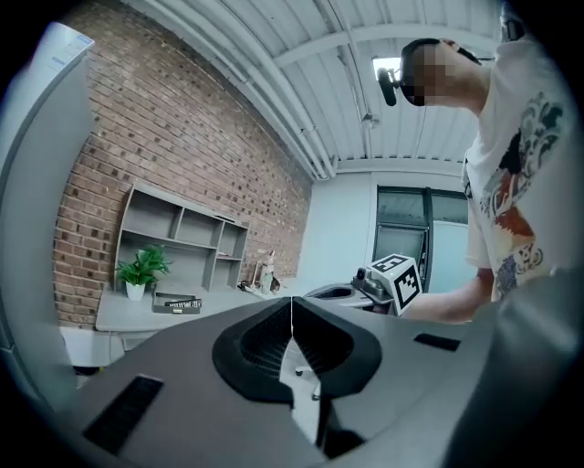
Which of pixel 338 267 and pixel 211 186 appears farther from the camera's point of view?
pixel 338 267

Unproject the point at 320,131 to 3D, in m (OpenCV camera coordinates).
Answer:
(0.441, -1.476, 1.742)

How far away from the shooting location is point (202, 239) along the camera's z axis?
0.949m

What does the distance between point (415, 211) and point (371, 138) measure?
1479mm

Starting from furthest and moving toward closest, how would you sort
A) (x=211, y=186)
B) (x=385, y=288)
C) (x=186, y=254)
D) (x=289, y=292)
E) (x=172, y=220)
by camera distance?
(x=289, y=292) > (x=211, y=186) > (x=186, y=254) > (x=172, y=220) > (x=385, y=288)

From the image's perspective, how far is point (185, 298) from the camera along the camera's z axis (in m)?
0.660

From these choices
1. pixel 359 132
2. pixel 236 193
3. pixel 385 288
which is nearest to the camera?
pixel 385 288

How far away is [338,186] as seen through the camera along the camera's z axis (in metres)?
2.326

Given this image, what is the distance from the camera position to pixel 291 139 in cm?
156.6

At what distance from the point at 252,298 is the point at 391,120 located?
2.514 meters

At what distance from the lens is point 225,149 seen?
1.022 metres

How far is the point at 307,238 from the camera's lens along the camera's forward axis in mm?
2380

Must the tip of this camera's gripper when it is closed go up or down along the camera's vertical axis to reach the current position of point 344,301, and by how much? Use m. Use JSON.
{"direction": "down", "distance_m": 0.046}

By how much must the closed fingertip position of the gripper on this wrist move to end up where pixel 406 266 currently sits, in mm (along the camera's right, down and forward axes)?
(163, -2, 56)

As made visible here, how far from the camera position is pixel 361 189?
2.119 m

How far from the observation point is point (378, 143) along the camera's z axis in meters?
1.680

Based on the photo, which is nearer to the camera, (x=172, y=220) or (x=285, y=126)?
(x=172, y=220)

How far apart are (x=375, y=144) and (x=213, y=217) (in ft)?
7.748

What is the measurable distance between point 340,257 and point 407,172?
5.902 ft

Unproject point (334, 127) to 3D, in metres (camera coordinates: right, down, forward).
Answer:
(0.618, -1.472, 1.631)

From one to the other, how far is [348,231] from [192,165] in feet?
6.867

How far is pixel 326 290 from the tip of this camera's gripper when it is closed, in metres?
0.149

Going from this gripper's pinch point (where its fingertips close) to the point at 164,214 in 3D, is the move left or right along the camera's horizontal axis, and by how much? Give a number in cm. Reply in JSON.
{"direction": "left", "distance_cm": 81.5}

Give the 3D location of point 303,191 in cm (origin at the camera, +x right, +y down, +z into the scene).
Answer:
(21.4, -67.6, 225.8)

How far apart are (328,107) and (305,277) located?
2.479 m

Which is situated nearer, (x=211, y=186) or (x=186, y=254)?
(x=186, y=254)

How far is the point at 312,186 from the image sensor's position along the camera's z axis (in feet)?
8.350
